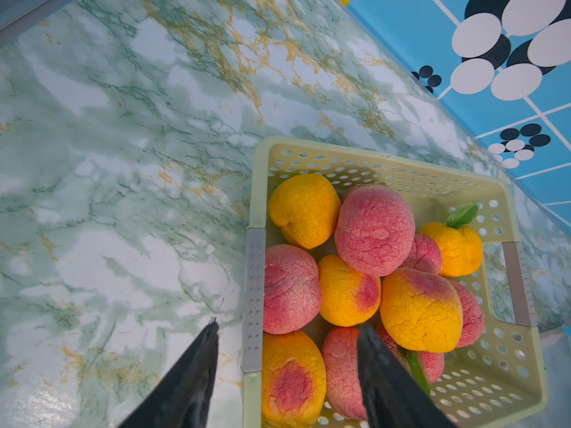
> State how much farther from the camera the spot at pixel x=516, y=168 is than the spot at pixel x=332, y=107. Report lengths in millimetres.
152
> Which is at less depth: the spot at pixel x=513, y=20 or the peaches at x=291, y=289?
peaches at x=291, y=289
> How far does the camera sit from the basket at x=375, y=155? Report lengths in millimetres.
217
